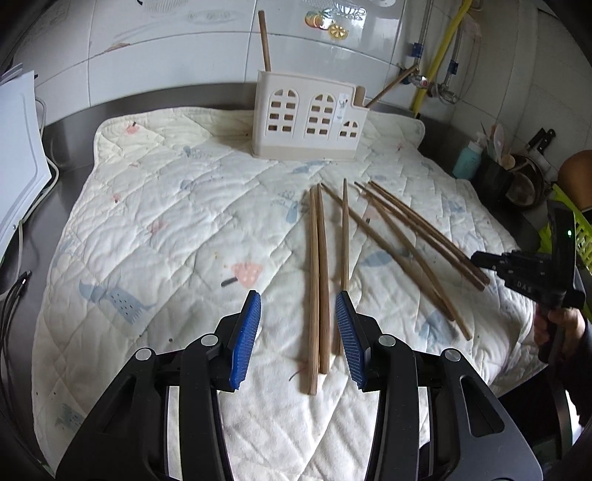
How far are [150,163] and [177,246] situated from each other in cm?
20.8

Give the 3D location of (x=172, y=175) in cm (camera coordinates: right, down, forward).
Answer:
(-17.7, -9.0, 27.9)

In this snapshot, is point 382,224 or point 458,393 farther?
point 382,224

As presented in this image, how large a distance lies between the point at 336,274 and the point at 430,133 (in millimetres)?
616

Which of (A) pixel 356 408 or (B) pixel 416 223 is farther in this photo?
(B) pixel 416 223

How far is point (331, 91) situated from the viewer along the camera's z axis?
29.2 cm

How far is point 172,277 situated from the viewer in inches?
6.68

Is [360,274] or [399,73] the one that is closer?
[360,274]

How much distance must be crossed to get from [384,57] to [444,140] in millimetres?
358

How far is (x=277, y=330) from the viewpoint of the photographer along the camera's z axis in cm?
15.6

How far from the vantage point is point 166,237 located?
19.9cm

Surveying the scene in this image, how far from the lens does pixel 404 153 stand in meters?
0.51

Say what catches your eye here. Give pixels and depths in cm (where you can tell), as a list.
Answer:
- green basket [580,236]
- cream utensil holder [309,118]: 31.9 cm
- yellow pipe [440,55]
- teal bottle [467,160]: 47.3 cm
- quilted cloth [166,221]: 21.5 cm
- white appliance [18,147]

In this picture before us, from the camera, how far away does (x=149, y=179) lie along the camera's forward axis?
26.7cm

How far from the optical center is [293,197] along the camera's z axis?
280 millimetres

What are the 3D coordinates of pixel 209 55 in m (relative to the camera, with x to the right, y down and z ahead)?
(-0.161, -0.334, 0.291)

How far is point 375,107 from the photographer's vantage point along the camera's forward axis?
1.481 feet

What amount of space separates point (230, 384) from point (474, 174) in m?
0.70
